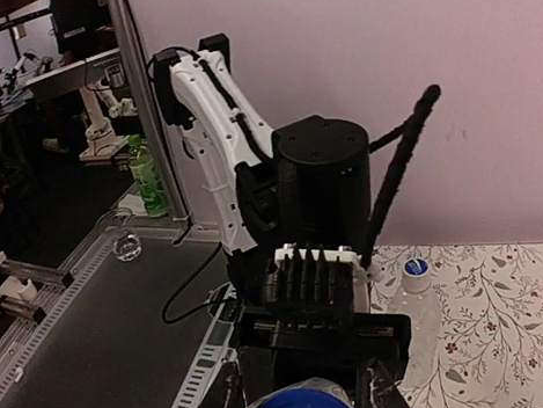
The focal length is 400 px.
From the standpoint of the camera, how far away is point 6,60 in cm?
287.9

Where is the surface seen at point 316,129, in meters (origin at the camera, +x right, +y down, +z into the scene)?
(0.030, -0.049, 0.255)

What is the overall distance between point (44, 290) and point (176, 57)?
66.4 centimetres

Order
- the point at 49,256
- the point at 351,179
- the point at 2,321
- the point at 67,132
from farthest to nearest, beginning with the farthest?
the point at 67,132
the point at 49,256
the point at 2,321
the point at 351,179

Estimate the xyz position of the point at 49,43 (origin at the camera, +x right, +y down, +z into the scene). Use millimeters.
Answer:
(-2221, -1525, 3247)

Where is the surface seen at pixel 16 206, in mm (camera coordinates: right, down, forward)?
(-2087, 57, 2779)

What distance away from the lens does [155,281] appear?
0.763 meters

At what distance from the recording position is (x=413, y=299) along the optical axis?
0.394 meters

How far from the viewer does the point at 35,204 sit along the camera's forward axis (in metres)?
2.946

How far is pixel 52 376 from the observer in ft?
1.927

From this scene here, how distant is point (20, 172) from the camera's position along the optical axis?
9.823 ft

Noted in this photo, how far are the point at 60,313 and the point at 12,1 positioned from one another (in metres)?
4.565

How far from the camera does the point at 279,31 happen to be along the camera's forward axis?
0.606m

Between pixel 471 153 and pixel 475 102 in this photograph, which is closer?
pixel 475 102

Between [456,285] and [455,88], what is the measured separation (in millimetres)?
329

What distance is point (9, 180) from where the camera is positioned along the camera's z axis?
2.867 meters

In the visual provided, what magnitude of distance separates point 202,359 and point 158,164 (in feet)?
1.362

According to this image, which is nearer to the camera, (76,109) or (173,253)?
(173,253)

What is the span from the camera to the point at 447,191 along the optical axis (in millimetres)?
687

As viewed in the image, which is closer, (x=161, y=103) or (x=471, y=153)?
(x=161, y=103)

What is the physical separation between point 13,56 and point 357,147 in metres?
3.905

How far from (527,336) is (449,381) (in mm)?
147

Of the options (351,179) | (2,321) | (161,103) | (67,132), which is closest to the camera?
(351,179)
